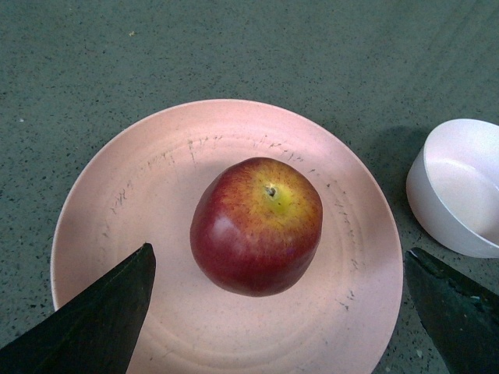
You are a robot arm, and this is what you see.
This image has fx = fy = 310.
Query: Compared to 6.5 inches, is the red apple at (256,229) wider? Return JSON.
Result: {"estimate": false}
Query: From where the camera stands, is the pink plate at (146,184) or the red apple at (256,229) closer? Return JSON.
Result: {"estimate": "red apple"}
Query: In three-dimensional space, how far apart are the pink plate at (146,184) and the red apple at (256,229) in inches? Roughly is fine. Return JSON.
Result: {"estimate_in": 5}
